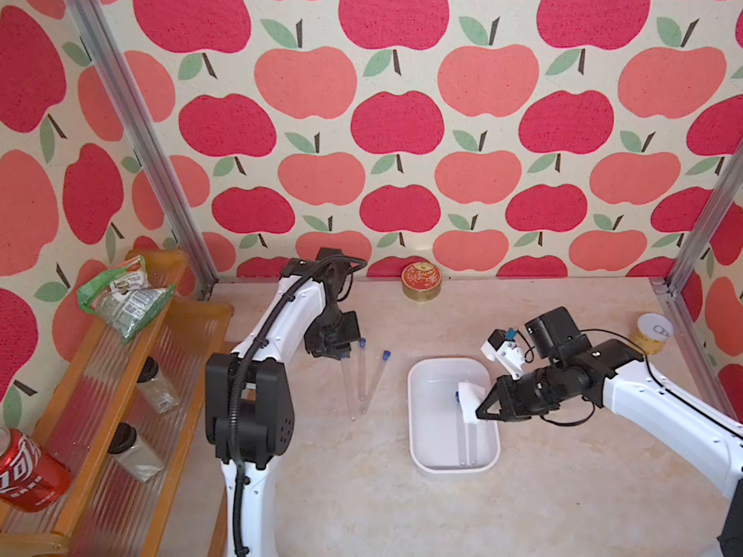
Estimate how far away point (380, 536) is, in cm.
84.5
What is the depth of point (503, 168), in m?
1.04
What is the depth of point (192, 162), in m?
1.02
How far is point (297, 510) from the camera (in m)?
0.87
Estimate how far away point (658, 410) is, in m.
0.54
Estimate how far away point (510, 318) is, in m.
1.15
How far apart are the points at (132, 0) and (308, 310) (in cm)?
60.4
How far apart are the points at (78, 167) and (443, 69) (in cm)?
64.0
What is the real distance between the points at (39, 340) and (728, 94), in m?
1.23
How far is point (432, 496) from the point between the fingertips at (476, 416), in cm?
19.0
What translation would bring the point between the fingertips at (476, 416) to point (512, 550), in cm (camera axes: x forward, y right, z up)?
1.8, 6.2, -23.2
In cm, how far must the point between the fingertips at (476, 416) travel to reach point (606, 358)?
26.7
